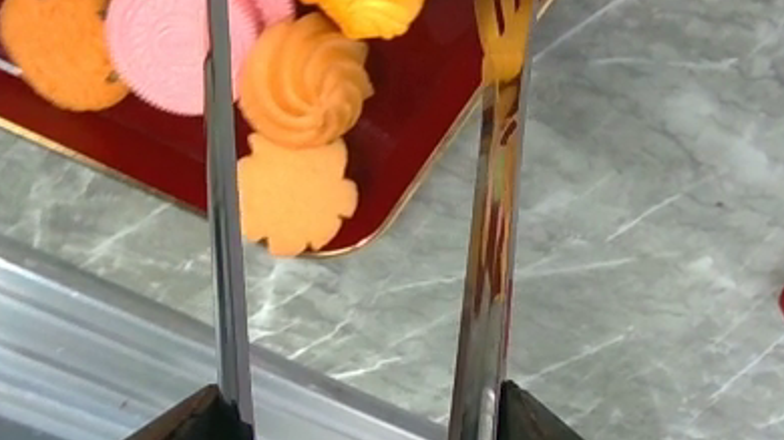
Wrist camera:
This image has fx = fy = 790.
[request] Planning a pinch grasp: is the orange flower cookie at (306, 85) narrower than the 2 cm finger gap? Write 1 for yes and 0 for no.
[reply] 0
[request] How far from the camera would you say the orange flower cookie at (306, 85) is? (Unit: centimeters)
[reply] Estimated at 22.9 cm.
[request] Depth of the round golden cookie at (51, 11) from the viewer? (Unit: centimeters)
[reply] Maybe 22.9 cm.
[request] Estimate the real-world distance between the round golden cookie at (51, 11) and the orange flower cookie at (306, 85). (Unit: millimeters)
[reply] 78 mm
